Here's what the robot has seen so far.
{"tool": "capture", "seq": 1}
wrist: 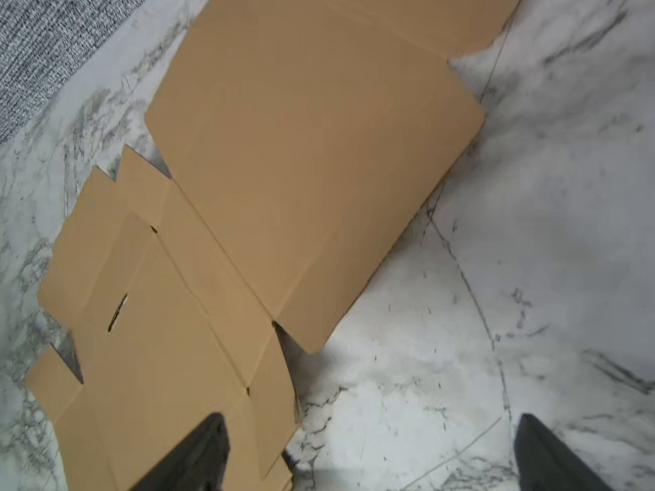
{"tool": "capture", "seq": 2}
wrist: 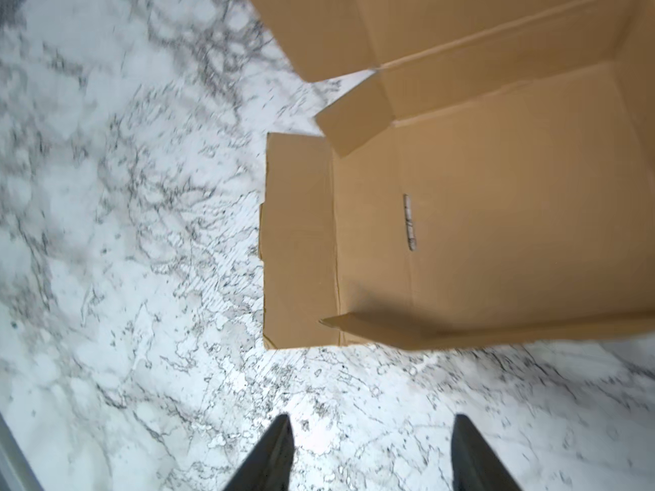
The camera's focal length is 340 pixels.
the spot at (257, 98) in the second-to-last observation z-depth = 22.4 centimetres.
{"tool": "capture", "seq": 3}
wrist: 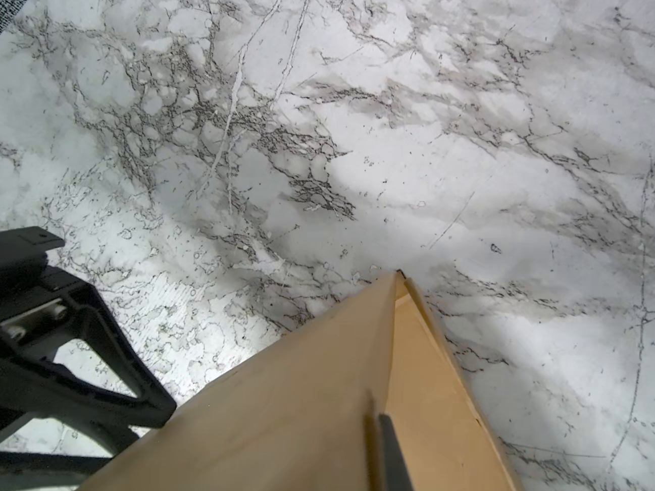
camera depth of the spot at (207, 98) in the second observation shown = 33.1 centimetres.
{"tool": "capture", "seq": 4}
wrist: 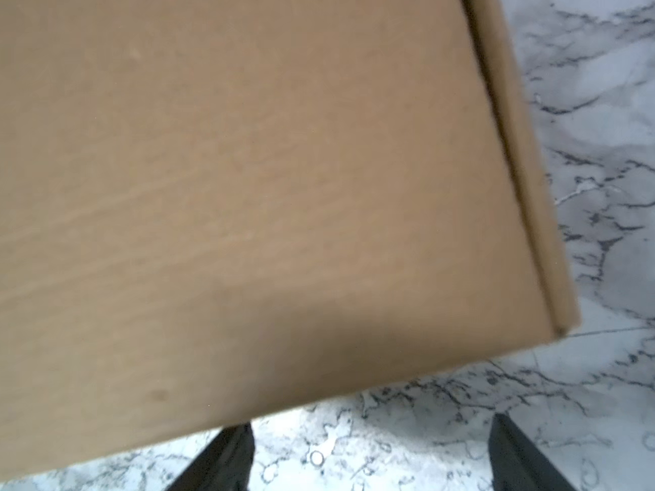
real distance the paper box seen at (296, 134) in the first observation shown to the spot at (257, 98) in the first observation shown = 4.5 centimetres.
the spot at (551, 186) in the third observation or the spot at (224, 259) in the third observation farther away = The spot at (224, 259) in the third observation.
